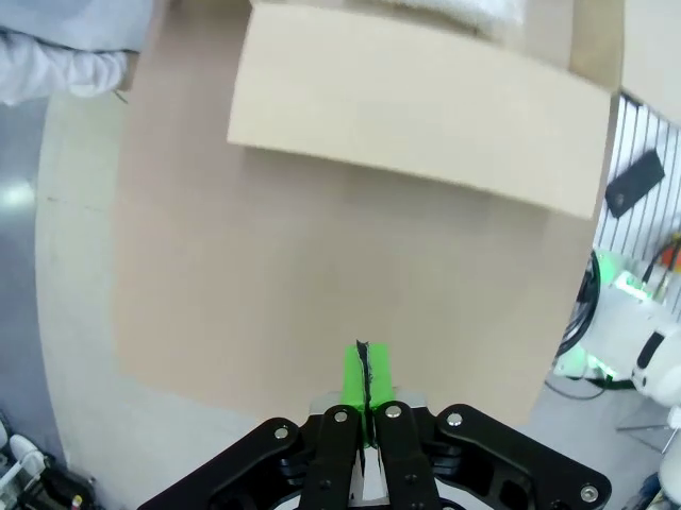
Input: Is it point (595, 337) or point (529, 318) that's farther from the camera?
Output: Point (595, 337).
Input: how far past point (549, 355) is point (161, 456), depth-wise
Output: Approximately 1149 millimeters.
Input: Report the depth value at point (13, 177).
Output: Approximately 1310 millimeters.
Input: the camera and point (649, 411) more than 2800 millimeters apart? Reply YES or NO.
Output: NO.
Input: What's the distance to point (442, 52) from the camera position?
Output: Approximately 281 millimeters.
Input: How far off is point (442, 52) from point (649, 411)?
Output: Approximately 2058 millimeters.
